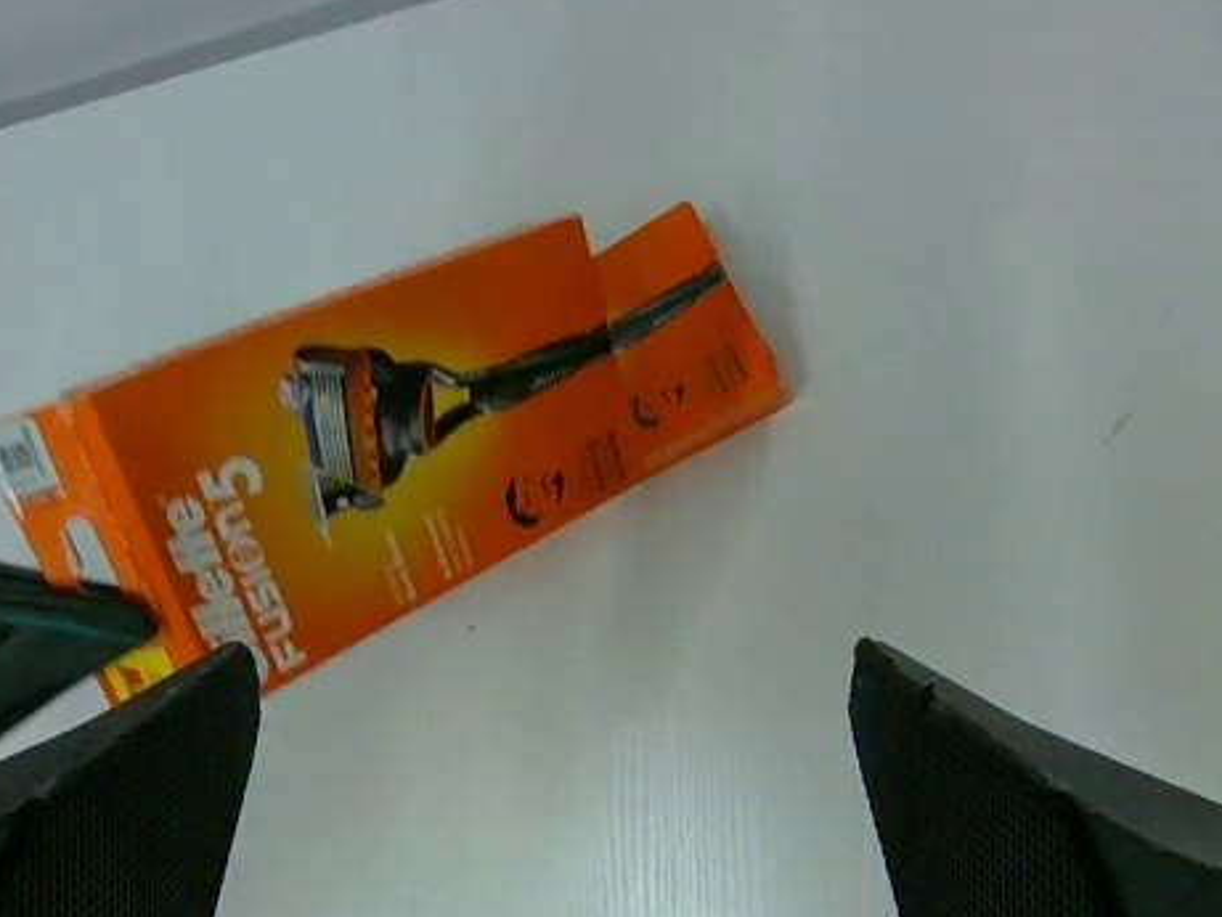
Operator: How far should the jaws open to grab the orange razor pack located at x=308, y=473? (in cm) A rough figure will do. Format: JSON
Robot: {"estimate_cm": 10}
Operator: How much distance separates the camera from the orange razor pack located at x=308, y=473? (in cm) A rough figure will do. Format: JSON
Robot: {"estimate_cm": 30}
